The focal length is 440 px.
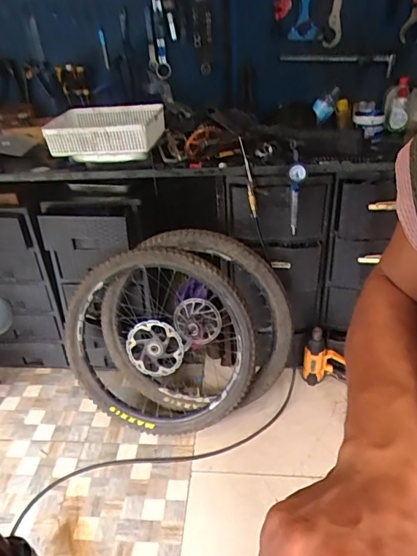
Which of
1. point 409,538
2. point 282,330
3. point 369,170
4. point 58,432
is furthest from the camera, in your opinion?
point 58,432

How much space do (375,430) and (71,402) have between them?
5.490 feet

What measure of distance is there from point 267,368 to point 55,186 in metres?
0.978

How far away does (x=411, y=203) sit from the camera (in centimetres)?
33.9

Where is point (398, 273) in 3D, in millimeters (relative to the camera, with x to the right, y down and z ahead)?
(161, -3, 374)

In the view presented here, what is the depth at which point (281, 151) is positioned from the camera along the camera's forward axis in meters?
1.419

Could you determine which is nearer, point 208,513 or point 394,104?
point 208,513

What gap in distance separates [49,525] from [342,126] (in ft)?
5.385

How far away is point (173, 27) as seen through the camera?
1.565 meters

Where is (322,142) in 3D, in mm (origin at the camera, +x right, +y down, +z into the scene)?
(357, -423, 1377)

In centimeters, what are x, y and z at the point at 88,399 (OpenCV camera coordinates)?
(-47.0, 47.6, 172.5)

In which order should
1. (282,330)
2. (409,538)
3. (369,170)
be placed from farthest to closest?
(282,330) → (369,170) → (409,538)

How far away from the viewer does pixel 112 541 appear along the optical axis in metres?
1.302

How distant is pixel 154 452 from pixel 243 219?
0.863 meters

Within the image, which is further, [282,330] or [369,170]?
[282,330]

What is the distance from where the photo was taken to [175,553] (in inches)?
49.82

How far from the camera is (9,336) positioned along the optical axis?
1.842 metres

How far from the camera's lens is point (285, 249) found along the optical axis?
1.520 m

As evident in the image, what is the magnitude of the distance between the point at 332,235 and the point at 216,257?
394mm

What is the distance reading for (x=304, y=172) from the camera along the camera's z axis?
4.171 feet

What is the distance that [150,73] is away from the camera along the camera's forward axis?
163.8cm

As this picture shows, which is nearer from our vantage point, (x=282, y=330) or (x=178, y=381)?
(x=282, y=330)

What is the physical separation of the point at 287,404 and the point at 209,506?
48.0 centimetres
